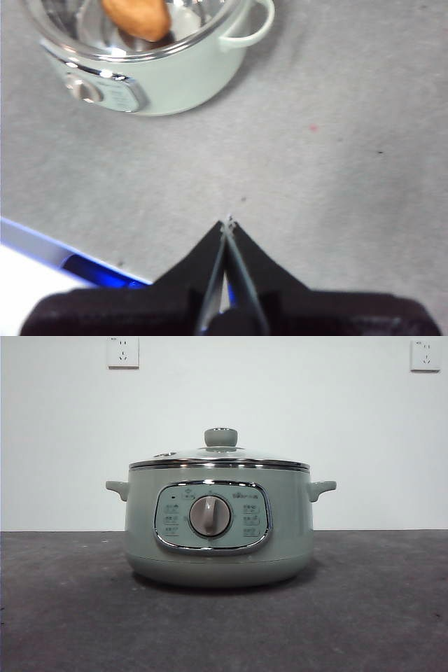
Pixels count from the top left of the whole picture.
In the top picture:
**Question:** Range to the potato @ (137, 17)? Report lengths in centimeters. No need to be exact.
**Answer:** 35 centimeters

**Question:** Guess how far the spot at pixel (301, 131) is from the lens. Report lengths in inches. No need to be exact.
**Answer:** 16 inches

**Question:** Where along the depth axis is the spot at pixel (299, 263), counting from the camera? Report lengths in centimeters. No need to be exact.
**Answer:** 37 centimeters

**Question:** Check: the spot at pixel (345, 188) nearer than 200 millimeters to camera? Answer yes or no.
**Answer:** No

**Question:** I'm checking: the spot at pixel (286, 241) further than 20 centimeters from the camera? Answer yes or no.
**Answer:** Yes

